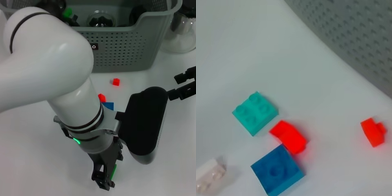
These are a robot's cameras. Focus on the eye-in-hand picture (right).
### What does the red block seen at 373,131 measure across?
1.6 cm

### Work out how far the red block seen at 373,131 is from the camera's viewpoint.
31.3 cm

